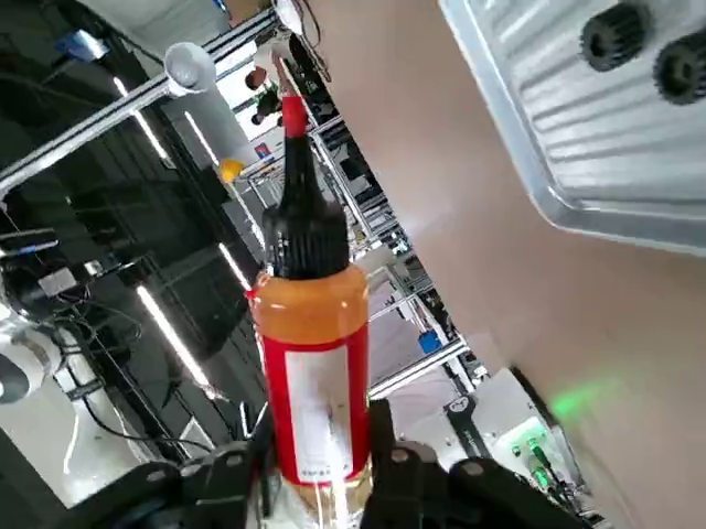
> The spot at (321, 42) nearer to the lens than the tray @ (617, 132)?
Nope
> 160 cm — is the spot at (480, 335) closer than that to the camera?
Yep
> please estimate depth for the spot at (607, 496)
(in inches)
Roughly 24.4 in
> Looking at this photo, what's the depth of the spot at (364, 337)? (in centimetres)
Roughly 11.5 cm
